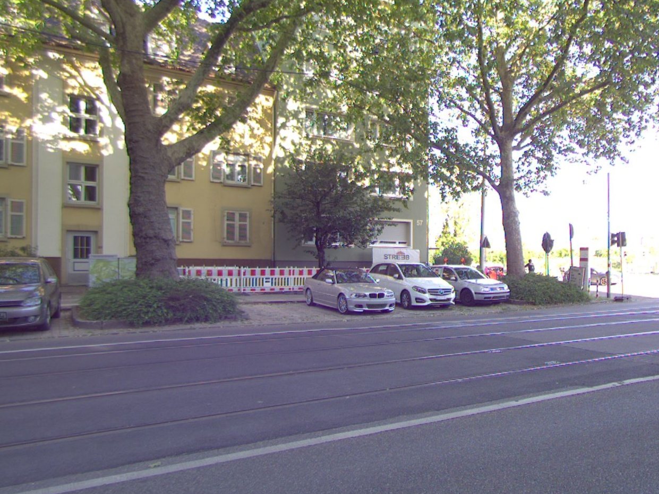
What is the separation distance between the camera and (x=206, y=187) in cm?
2744

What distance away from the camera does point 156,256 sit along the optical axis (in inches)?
586

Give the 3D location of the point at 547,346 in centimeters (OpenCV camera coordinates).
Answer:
(353, 156, 807)

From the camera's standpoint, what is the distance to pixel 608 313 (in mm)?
13222

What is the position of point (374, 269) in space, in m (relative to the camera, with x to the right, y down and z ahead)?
(1.72, 0.84, 19.80)

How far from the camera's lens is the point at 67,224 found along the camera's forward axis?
24.8 meters

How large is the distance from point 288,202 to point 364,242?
7213 mm

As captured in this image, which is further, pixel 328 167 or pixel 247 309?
pixel 328 167

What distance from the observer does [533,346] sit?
818cm

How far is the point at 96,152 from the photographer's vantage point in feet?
83.0

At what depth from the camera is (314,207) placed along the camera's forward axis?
25778 millimetres

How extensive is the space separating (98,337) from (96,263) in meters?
7.18

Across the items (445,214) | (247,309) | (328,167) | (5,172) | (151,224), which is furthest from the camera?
(445,214)

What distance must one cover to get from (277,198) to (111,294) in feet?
51.0

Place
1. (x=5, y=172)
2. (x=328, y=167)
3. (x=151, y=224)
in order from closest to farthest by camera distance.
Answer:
(x=151, y=224)
(x=5, y=172)
(x=328, y=167)

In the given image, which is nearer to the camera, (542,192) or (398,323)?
(398,323)

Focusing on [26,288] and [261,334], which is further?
[26,288]

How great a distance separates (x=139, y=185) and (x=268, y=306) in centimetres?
499

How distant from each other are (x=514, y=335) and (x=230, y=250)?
67.0 ft

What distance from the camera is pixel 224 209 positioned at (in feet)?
91.2

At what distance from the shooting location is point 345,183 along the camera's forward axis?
83.0ft

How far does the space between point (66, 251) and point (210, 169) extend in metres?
7.30

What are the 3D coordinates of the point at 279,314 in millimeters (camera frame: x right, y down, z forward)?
(-1357, 1826, 15065)
